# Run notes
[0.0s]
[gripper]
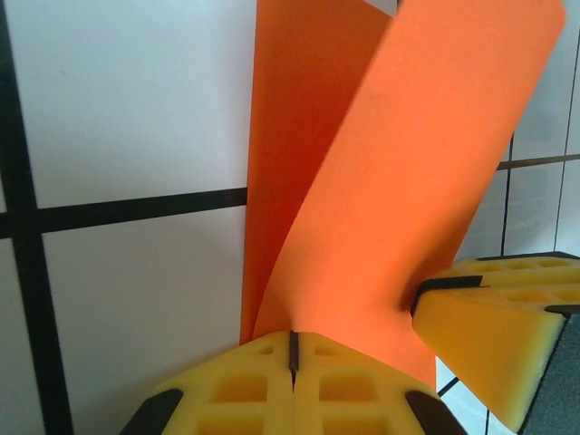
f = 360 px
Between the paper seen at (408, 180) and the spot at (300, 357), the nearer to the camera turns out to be the spot at (300, 357).
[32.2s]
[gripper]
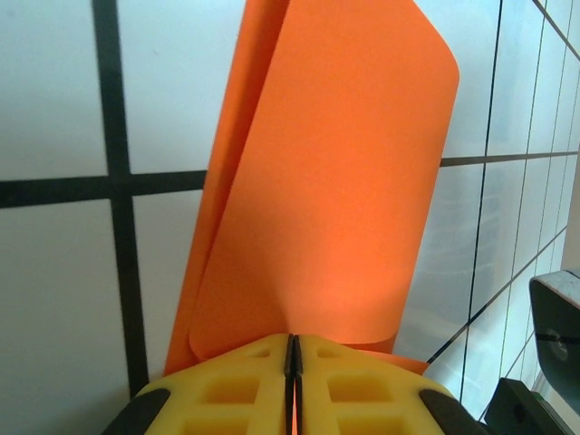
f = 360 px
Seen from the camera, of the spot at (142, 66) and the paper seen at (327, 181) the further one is the paper seen at (327, 181).
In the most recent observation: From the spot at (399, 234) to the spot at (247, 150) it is 3 inches.
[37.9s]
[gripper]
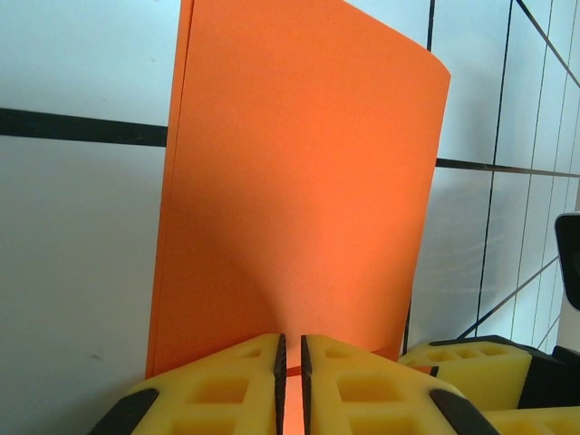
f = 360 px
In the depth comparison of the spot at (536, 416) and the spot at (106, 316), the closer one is the spot at (106, 316).
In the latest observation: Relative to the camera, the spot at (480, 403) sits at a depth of 6 inches.
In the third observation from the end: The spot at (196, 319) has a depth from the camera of 3 inches.
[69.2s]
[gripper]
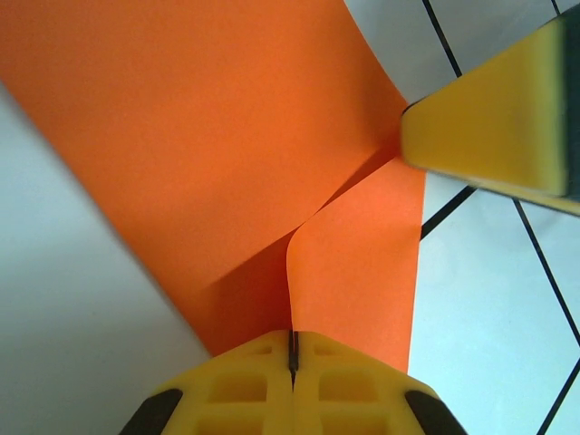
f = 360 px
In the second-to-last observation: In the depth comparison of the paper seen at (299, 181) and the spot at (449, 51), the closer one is the paper seen at (299, 181).
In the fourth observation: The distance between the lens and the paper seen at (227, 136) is 4 inches.
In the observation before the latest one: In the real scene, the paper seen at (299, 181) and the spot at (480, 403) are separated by 5 inches, point to point.
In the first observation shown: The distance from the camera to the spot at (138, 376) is 3 inches.
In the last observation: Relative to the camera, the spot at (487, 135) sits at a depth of 3 inches.
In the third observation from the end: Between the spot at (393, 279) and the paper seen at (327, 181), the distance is 2 inches.
